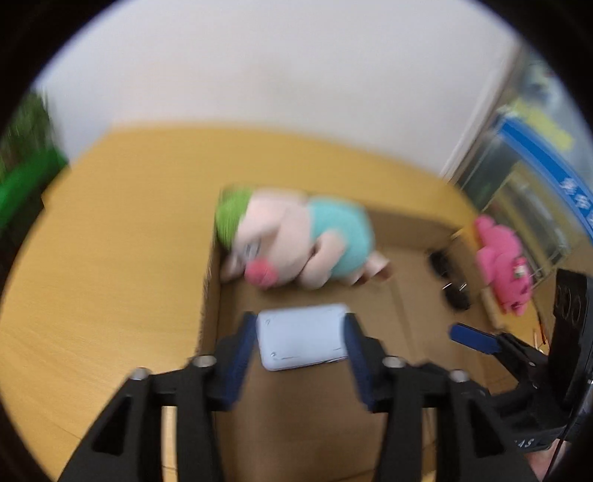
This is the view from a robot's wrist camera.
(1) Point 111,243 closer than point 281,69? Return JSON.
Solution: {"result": true}
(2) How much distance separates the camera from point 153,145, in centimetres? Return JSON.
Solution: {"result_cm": 46.2}
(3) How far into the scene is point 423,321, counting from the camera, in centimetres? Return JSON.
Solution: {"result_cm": 29.8}
